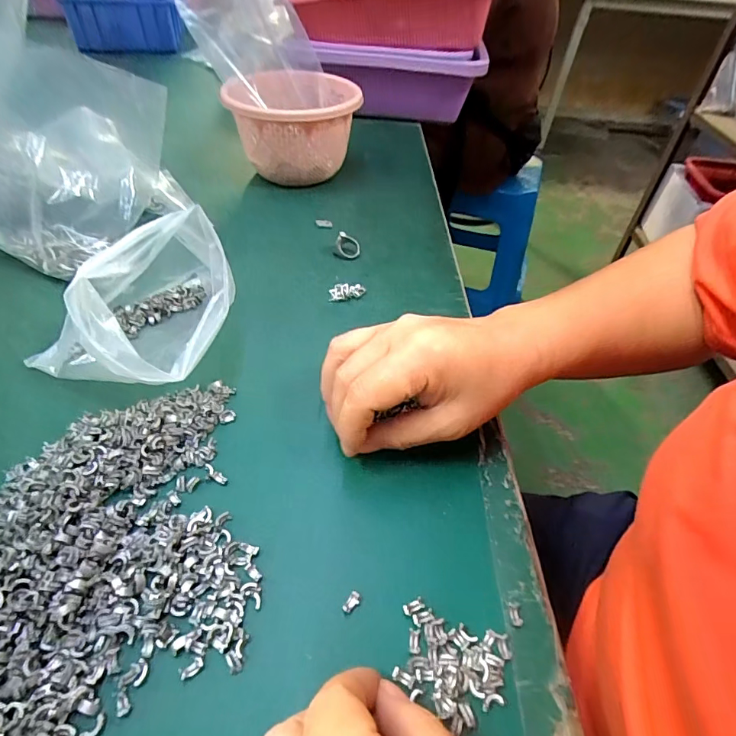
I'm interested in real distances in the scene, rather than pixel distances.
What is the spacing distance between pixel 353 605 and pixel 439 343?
13.3cm

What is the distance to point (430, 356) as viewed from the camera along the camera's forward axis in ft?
0.738

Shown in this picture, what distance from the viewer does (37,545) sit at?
0.708ft

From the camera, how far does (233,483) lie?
0.850ft

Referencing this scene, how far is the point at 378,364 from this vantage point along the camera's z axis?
0.770 feet

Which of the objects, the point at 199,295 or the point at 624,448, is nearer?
the point at 199,295

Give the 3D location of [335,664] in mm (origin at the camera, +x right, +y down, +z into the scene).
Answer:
(-14, 131, 200)

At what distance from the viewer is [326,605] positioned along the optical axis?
217mm

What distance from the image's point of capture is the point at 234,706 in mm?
188

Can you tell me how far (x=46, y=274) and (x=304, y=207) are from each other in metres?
0.250

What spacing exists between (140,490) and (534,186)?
44.32 inches

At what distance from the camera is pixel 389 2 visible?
56.3 centimetres

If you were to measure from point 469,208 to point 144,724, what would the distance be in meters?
1.156

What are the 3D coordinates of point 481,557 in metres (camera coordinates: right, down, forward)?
(0.059, 0.098, 0.234)

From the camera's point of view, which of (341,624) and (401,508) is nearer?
(341,624)

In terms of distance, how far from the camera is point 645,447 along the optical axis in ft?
3.550

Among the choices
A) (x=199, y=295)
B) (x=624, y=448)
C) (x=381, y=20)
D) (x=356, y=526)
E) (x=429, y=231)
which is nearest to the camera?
(x=356, y=526)

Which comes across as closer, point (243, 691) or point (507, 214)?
point (243, 691)

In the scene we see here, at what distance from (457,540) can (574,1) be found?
1.904 meters

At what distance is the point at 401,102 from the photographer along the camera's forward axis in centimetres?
64.6

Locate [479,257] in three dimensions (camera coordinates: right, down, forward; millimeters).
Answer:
(390, -385, 1577)

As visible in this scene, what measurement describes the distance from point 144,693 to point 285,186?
0.481 meters

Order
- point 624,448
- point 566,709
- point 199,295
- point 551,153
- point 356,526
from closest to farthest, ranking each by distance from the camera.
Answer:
point 566,709, point 356,526, point 199,295, point 624,448, point 551,153
